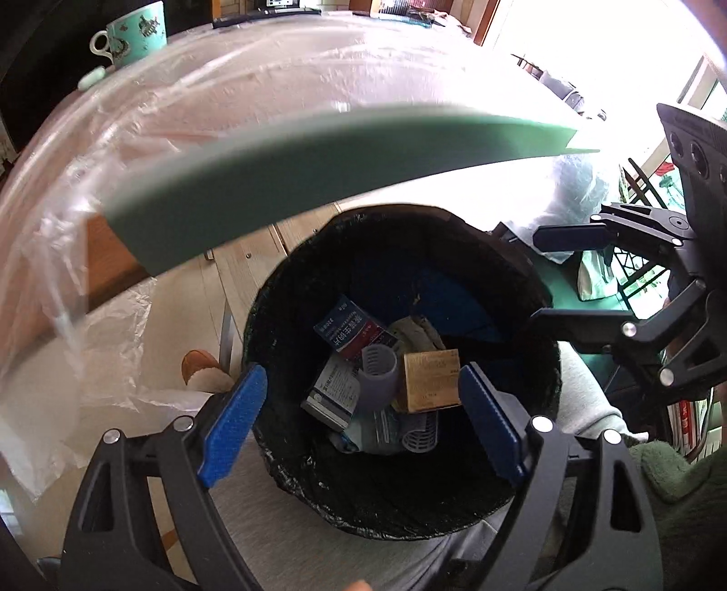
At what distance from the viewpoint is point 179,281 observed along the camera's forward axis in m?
0.83

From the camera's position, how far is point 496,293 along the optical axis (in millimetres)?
228

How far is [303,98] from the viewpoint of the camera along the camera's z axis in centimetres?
11.3

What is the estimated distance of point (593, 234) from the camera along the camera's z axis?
135 millimetres

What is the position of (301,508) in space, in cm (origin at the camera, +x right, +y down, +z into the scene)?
(-4.8, 16.9, 17.4)

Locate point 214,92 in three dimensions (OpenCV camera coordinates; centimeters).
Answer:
(-8.3, -11.6, 11.1)

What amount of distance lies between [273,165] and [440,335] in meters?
0.27

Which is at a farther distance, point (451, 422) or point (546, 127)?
point (451, 422)

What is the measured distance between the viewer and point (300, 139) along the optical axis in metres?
0.07

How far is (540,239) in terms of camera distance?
0.16m

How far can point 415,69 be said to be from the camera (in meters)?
0.16

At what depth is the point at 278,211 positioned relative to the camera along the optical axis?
89 mm

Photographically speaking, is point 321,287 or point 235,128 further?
point 321,287

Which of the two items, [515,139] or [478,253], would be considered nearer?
[515,139]

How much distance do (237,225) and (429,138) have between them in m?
0.08

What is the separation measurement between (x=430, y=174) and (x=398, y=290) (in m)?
0.17

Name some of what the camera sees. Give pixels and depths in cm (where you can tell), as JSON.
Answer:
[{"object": "teal mug", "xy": [132, 34]}, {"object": "plastic-covered table", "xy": [295, 72], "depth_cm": 13.0}, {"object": "pale lilac hair roller", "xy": [377, 375], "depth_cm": 27.0}, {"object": "black-lined trash bin", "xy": [291, 291], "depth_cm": 19.2}, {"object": "green mat", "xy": [281, 182], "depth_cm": 8.0}, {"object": "brown cardboard box", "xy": [429, 380]}]

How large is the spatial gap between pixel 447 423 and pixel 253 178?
305 mm
